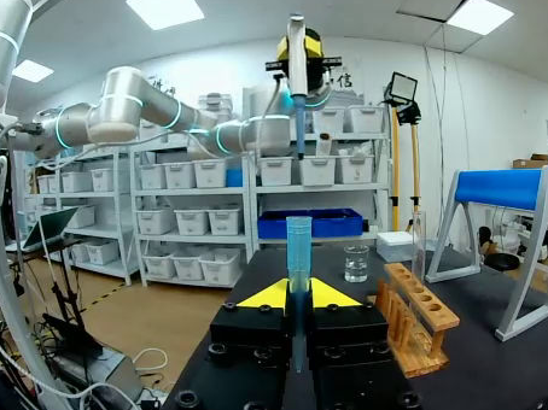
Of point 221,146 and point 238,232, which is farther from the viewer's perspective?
point 238,232

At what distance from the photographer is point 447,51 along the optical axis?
219.8 cm

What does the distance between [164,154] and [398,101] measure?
7.888 feet

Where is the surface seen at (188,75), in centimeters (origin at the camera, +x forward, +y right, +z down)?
(256.9, -102.4, -147.4)

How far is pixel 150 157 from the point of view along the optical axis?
262.8 cm

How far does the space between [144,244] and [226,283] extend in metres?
1.03

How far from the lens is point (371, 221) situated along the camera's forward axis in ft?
8.19

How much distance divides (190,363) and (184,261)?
200.6 centimetres

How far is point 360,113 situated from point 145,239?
2430 mm

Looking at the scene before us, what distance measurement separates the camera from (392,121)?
1.83m

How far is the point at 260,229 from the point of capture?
2076 mm

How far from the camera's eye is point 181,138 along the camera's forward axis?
2148 mm

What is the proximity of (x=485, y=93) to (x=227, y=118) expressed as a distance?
318.7cm

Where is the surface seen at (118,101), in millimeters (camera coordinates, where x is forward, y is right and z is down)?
(492, -379, -236)

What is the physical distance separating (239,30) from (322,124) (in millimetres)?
1449

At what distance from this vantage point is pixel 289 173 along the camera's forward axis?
2.07 metres

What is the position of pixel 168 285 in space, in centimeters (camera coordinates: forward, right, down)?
(236.4, -109.0, 82.3)

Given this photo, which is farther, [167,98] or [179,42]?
[179,42]

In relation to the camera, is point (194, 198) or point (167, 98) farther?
point (194, 198)

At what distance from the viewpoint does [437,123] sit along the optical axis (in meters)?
2.31

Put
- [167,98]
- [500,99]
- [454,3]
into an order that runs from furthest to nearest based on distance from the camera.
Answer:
[500,99], [454,3], [167,98]

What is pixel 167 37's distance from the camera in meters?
2.21

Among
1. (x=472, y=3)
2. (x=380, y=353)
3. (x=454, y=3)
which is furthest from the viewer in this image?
(x=454, y=3)
